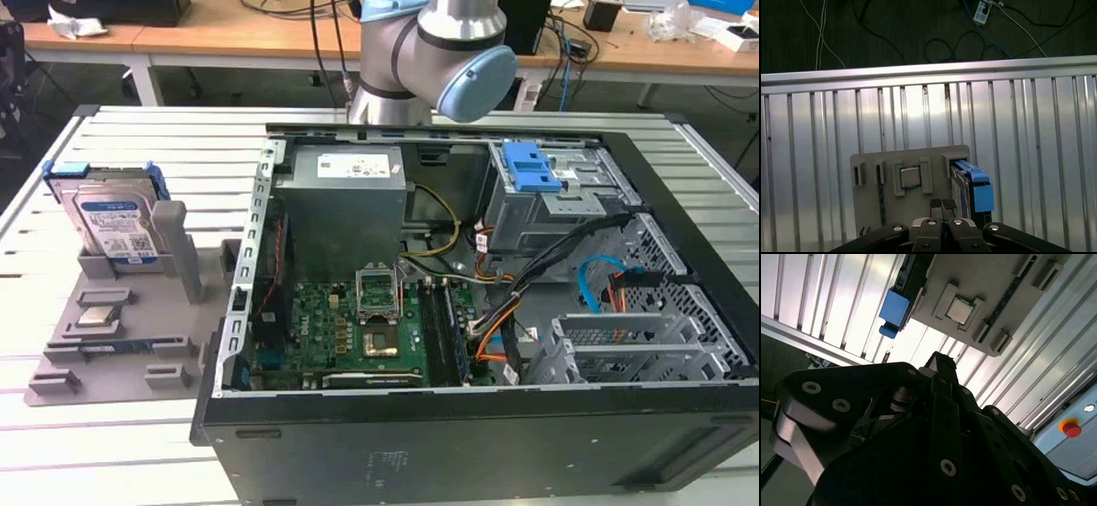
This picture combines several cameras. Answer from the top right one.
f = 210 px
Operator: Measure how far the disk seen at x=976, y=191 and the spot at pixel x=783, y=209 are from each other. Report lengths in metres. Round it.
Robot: approximately 0.35 meters
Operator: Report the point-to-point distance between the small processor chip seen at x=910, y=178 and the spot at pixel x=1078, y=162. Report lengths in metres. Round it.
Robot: approximately 0.31 meters
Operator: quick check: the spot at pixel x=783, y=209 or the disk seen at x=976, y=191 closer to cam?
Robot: the disk seen at x=976, y=191
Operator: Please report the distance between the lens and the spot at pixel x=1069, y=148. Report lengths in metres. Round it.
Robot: approximately 0.38 meters
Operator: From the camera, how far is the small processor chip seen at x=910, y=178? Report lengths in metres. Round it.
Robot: approximately 0.35 meters
